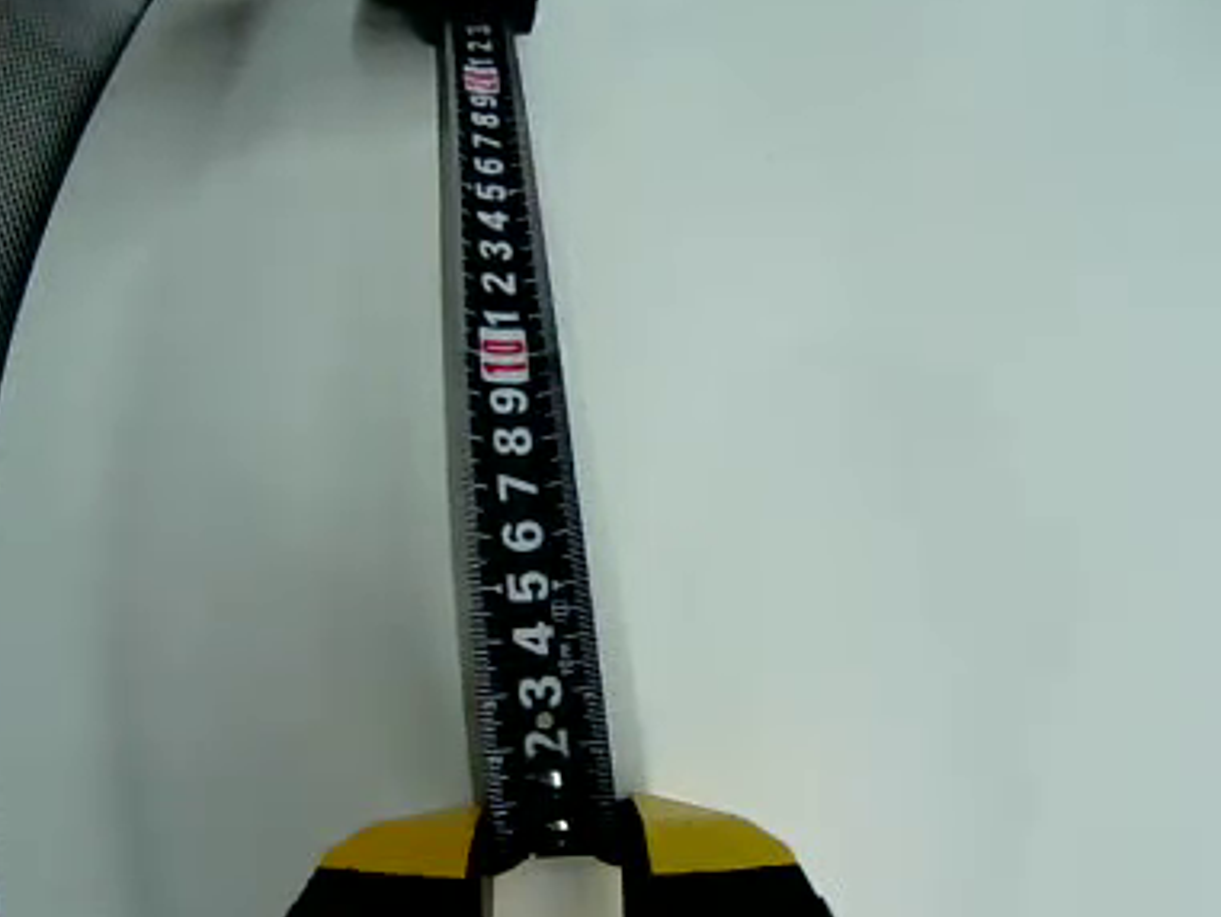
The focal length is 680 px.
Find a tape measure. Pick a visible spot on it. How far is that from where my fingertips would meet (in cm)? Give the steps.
Where the fingertips would meet: pixel (560, 796), depth ~ 12.5 cm
Tape measure: pixel (536, 690), depth ~ 11.4 cm
Ahead = object depth - fingertip depth = 11.4 - 12.5 = -1.1 cm
Right of the fingertips ~ -0.5 cm
Down from the fingertips ~ -2.6 cm
Total distance = sqrt(ahead**2 + right**2 + down**2) = sqrt((-1.1)**2 + (-0.5)**2 + (-2.6)**2) = 2.9 cm
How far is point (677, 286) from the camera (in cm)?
16.0
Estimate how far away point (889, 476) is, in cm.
14.3
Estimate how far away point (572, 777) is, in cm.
10.9
